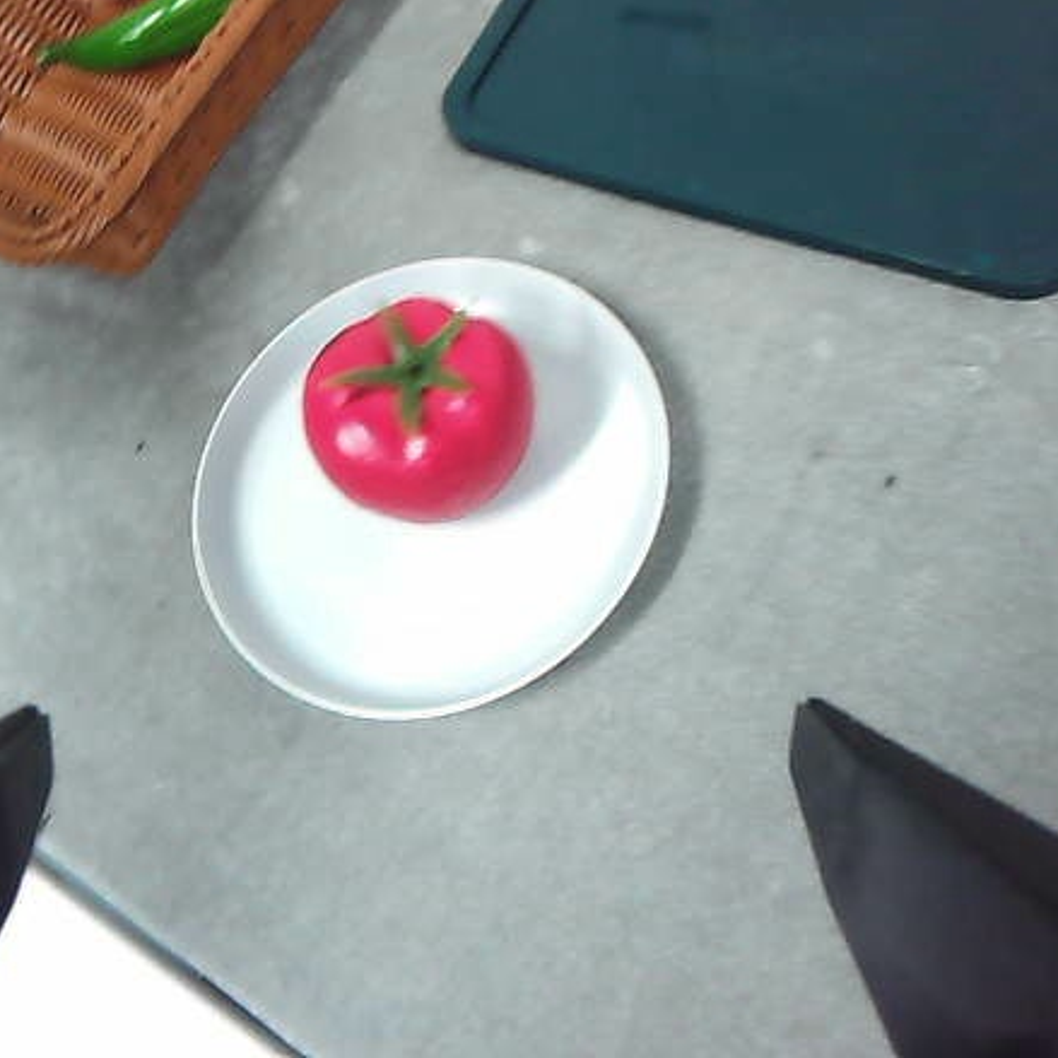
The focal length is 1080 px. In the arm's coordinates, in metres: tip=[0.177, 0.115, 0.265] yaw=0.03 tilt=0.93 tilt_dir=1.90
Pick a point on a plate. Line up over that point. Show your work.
Plate: at (379, 618)
Spot straight below the gripper: (721, 949)
Error right in the picture ≈ -0.107 m
Error up in the picture ≈ 0.113 m
Picture right, in the arm's axes = (cos(yaw), sin(yaw)) = (cos(0.03), sin(0.03)) = (1.000, 0.030)
Picture up, in the arm's axes = (-sin(yaw), cos(yaw)) = (-0.030, 1.000)
Move = error right · picture right + error up · picture up = -0.107 · (1.000, 0.030) + 0.113 · (-0.030, 1.000) = (-0.110, 0.110) m
New position = tip + move = (0.177, 0.115) + (-0.110, 0.110) = (0.067, 0.225) m
Length of the move = √((-0.110)² + 0.110²) = 0.156 m
Lined up before moving (within 0.02 m)? 0.156 ≥ 0.02, so no
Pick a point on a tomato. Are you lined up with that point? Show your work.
Tomato: at (415, 401)
Spot straight below the gripper: (721, 949)
Error right in the picture ≈ -0.068 m
Error up in the picture ≈ 0.161 m
Picture right, in the arm's axes = (cos(yaw), sin(yaw)) = (cos(0.03), sin(0.03)) = (1.000, 0.030)
Picture up, in the arm's axes = (-sin(yaw), cos(yaw)) = (-0.030, 1.000)
Move = error right · picture right + error up · picture up = -0.068 · (1.000, 0.030) + 0.161 · (-0.030, 1.000) = (-0.073, 0.159) m
New position = tip + move = (0.177, 0.115) + (-0.073, 0.159) = (0.104, 0.274) m
Length of the move = √((-0.073)² + 0.159²) = 0.175 m
Lined up (within 0.02 m)? 0.175 ≥ 0.02, so no
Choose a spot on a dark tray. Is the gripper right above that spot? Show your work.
Dark tray: at (919, 87)
Spot straight below the gripper: (721, 949)
Error right in the picture ≈ 0.113 m
Error up in the picture ≈ 0.296 m
Picture right, in the arm's axes = (cos(yaw), sin(yaw)) = (cos(0.03), sin(0.03)) = (1.000, 0.030)
Picture up, in the arm's axes = (-sin(yaw), cos(yaw)) = (-0.030, 1.000)
Move = error right · picture right + error up · picture up = 0.113 · (1.000, 0.030) + 0.296 · (-0.030, 1.000) = (0.104, 0.299) m
New position = tip + move = (0.177, 0.115) + (0.104, 0.299) = (0.281, 0.414) m
Length of the move = √(0.104² + 0.299²) = 0.317 m
Lined up (within 0.02 m)? 0.317 ≥ 0.02, so no
